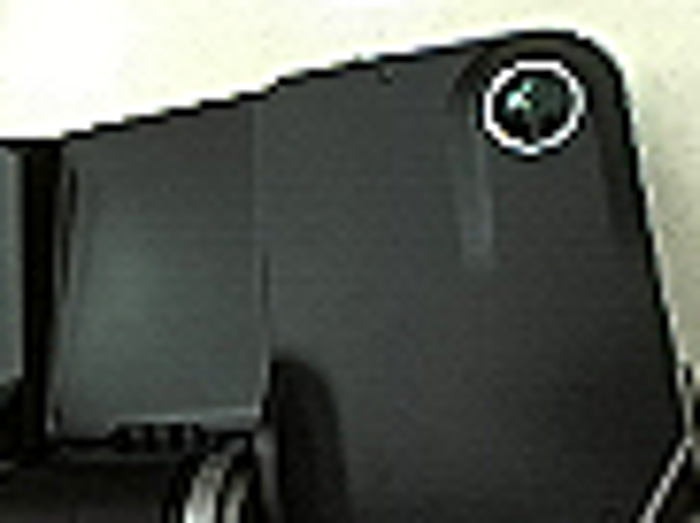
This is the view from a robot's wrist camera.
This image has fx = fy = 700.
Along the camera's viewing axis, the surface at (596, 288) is 40.7cm out.
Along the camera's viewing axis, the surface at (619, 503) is 39.2cm out.
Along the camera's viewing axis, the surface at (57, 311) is 50.1cm out.
